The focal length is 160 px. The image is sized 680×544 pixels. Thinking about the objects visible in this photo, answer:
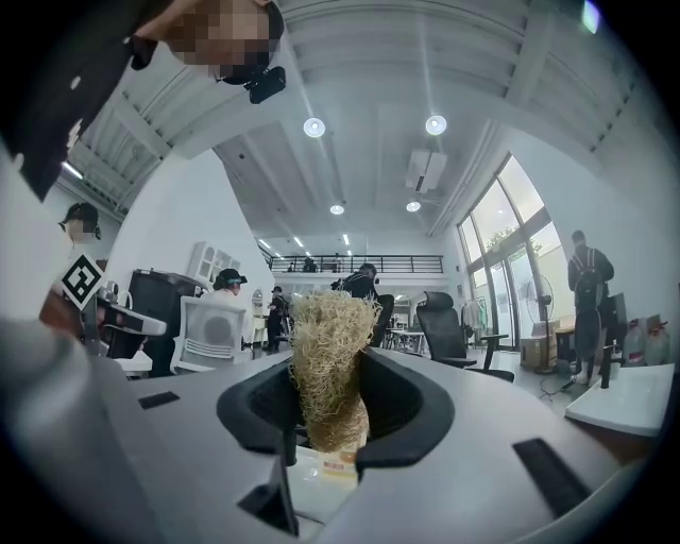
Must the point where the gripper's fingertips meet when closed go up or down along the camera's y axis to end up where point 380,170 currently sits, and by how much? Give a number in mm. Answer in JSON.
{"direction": "up", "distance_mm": 3176}

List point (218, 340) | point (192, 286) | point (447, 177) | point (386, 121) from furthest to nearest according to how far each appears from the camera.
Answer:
point (447, 177)
point (386, 121)
point (192, 286)
point (218, 340)

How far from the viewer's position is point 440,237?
5.862 meters

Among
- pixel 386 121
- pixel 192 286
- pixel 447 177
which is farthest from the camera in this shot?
pixel 447 177

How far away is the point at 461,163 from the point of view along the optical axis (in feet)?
10.717

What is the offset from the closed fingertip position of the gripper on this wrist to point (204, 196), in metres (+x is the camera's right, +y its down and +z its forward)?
(-2.381, -1.363, 2.163)

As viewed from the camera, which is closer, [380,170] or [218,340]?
[218,340]

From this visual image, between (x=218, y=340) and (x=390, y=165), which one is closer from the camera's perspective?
(x=218, y=340)

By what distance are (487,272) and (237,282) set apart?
5.434 meters

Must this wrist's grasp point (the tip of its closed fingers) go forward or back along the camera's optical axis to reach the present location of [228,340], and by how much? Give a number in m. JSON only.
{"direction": "forward", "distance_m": 0.831}

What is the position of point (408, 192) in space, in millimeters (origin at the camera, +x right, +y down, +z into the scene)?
(2505, -2683, 5119)

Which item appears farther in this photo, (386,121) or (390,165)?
(390,165)

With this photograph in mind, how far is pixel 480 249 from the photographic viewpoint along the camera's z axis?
378.5cm

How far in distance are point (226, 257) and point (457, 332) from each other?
12.104ft

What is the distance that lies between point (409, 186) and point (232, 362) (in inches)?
229.77

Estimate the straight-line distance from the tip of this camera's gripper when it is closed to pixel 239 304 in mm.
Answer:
1246

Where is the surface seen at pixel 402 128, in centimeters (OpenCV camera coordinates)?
(166.6, -363.3, 321.0)

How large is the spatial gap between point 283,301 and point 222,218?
235.9 cm

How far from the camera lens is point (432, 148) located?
345.9cm

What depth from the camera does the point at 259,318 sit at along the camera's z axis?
3834 mm

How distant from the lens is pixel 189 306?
83.1 cm

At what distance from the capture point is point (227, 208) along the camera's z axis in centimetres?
291.1

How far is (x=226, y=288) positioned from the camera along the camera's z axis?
1136mm

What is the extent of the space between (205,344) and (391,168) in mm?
5724

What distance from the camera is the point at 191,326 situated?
2.752 ft

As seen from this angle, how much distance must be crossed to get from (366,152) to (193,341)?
5.418 meters

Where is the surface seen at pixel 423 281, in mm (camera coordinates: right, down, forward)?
(3038, 432, 5305)
